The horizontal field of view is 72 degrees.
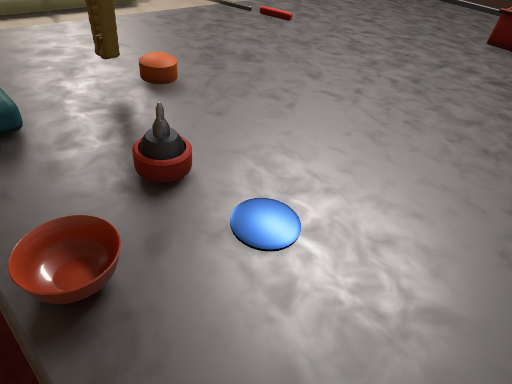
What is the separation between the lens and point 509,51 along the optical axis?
1.41 m

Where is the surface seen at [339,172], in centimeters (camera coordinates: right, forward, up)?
(15.4, 64.3, 3.6)

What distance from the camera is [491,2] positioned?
12.843ft

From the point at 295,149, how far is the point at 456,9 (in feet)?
6.24

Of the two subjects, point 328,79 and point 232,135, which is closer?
point 232,135

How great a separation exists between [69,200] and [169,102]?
0.34 meters

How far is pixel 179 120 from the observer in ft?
2.36

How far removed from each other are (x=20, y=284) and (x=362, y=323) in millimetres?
373

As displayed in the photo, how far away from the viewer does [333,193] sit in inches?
23.39

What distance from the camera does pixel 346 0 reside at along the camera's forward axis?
1.82 meters

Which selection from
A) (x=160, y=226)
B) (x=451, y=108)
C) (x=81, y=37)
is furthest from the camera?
(x=81, y=37)

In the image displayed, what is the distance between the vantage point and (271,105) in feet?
2.68

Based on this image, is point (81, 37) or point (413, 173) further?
point (81, 37)

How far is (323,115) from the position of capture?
807 mm

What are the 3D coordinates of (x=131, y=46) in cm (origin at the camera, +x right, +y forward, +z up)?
(-35.6, 100.0, 41.6)

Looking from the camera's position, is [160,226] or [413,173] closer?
[160,226]

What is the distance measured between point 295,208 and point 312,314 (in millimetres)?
183

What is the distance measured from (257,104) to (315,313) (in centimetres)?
53.1

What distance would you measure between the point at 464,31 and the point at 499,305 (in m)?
1.56

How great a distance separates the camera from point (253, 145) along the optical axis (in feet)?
2.23

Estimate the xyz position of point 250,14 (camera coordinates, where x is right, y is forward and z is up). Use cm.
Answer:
(-2.2, 140.2, 71.2)

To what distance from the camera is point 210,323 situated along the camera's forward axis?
1.290ft

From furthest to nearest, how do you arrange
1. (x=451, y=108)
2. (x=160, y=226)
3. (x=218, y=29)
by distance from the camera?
1. (x=218, y=29)
2. (x=451, y=108)
3. (x=160, y=226)
